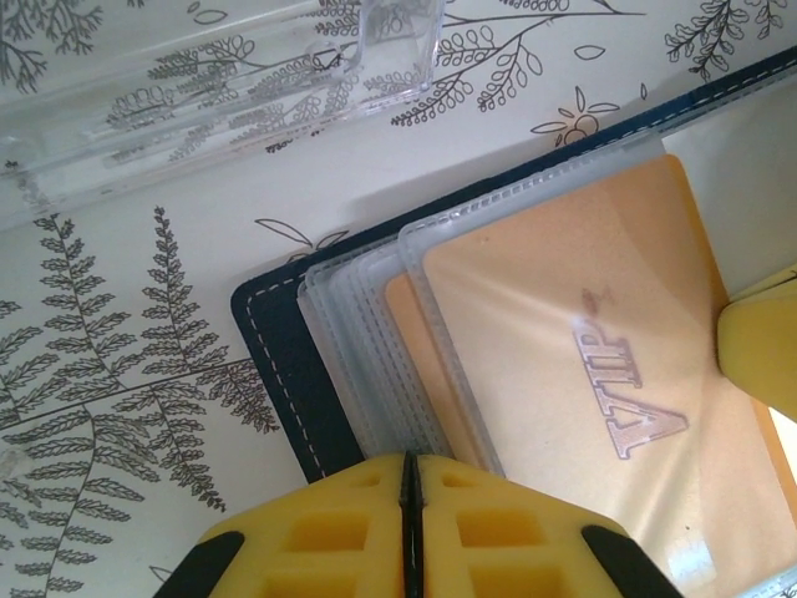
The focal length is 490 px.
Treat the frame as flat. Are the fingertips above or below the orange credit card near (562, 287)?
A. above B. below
B.

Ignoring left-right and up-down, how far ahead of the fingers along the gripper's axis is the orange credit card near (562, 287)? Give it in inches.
0.6 in.

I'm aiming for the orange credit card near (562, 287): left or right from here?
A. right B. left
A.

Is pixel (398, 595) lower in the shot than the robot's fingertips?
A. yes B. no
A.

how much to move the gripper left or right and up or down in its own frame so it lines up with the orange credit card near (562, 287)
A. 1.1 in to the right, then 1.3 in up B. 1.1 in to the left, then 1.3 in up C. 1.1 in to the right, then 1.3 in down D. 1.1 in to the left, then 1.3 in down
A.

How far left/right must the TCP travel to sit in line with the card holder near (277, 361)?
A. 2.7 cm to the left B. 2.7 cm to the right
A.

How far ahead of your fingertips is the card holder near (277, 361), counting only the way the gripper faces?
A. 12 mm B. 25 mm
A.

